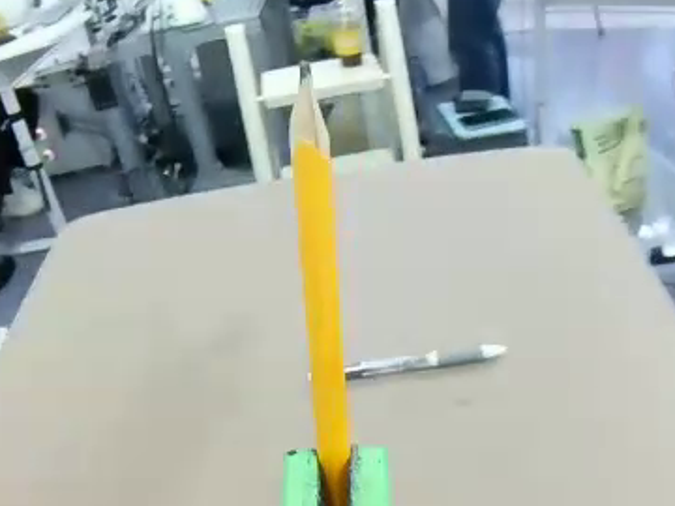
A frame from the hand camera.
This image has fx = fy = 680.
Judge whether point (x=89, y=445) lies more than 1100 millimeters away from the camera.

no

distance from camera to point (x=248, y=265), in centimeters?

62.9 centimeters

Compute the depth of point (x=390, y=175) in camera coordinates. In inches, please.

29.1 inches

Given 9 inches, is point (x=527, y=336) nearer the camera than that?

no

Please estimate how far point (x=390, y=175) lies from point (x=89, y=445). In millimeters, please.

430 millimeters

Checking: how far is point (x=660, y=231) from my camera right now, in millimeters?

2051 millimeters

